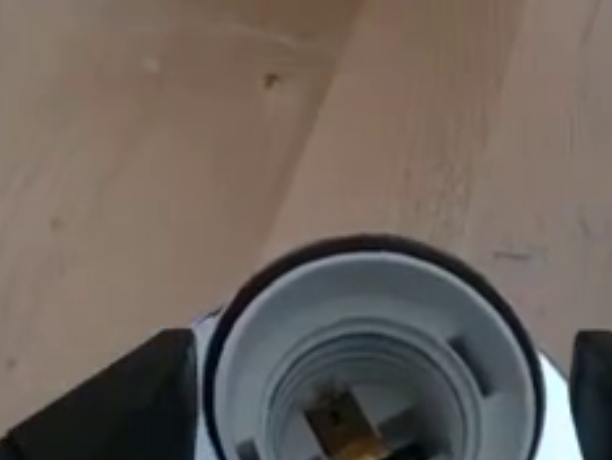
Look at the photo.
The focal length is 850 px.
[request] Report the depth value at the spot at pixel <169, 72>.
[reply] Maybe 234 mm.
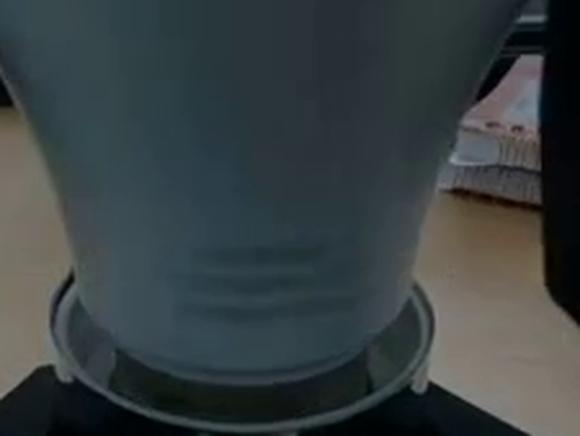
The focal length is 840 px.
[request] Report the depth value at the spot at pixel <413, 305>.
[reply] Maybe 82 mm.
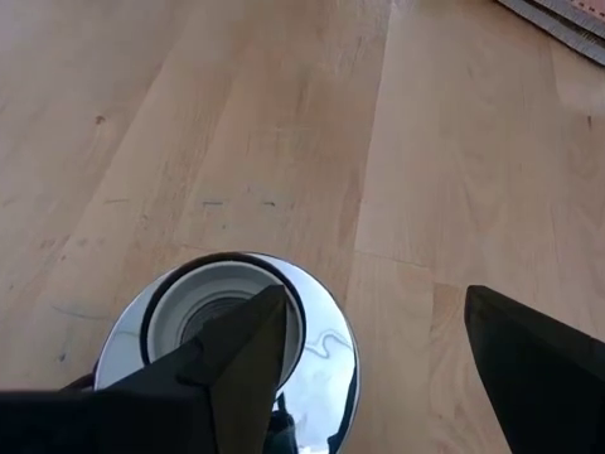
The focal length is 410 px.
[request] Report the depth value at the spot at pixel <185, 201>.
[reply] Maybe 212 mm.
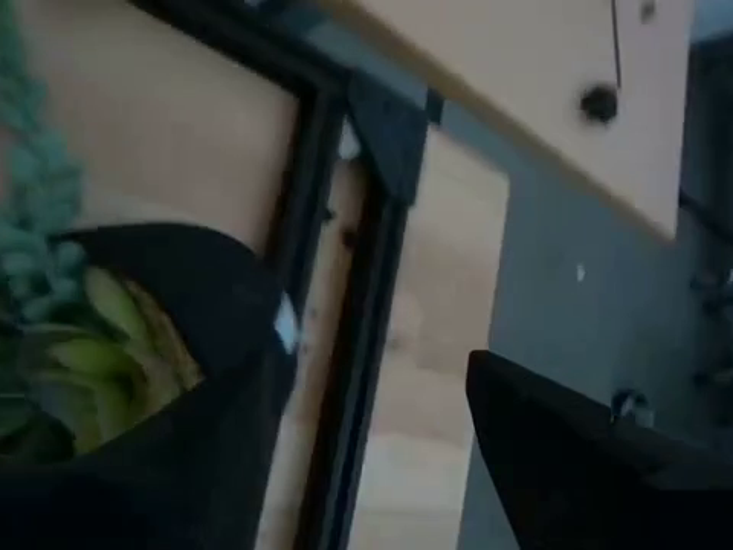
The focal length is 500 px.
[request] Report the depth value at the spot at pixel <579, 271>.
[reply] Maybe 1769 mm.
